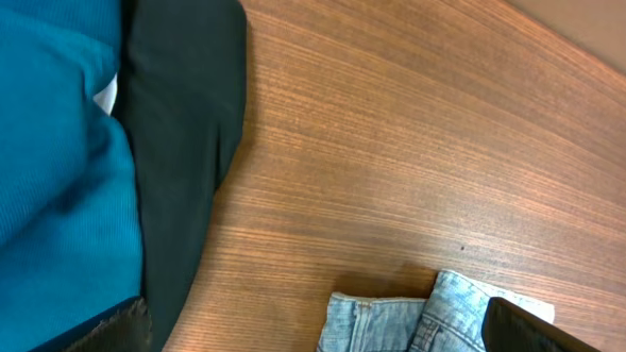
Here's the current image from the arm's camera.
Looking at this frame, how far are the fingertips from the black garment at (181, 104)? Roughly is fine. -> Roughly 14cm.
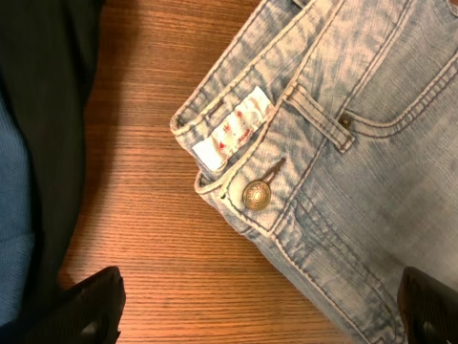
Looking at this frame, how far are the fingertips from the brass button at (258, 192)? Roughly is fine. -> Roughly 9cm.
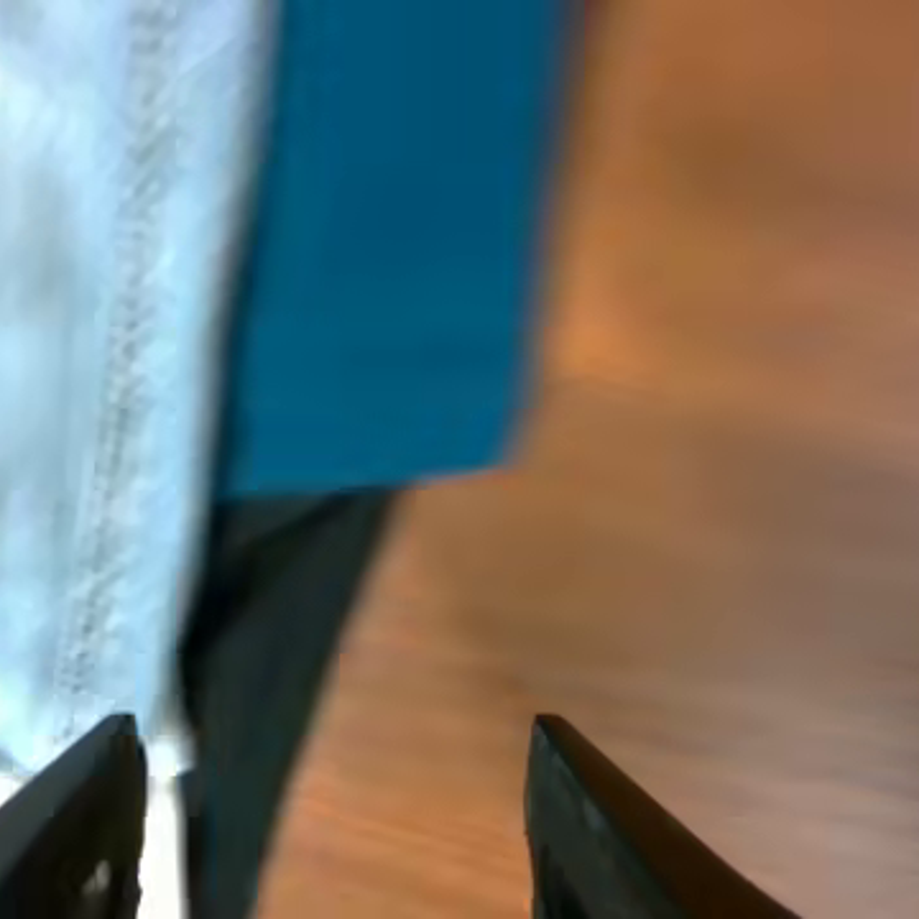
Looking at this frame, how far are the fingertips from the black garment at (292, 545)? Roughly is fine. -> Roughly 10cm.
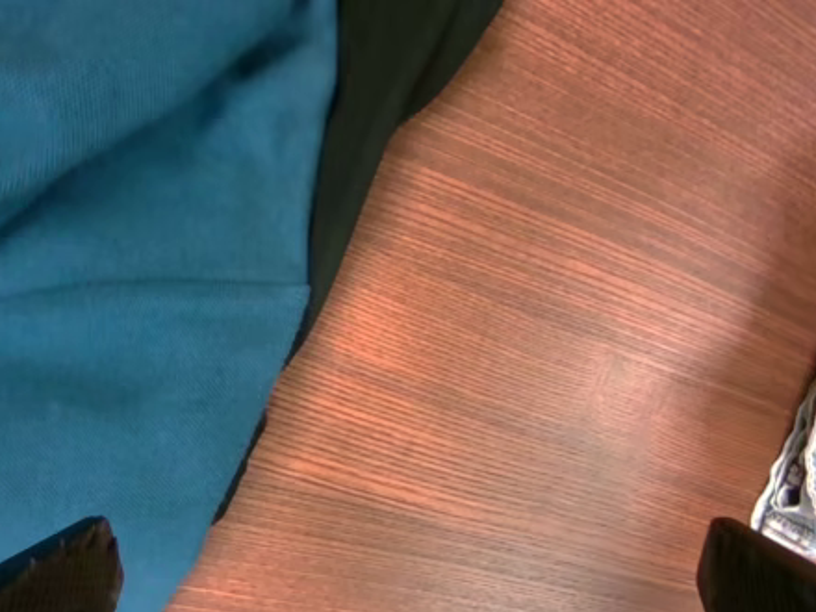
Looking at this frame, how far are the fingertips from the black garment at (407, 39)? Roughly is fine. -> Roughly 17cm.
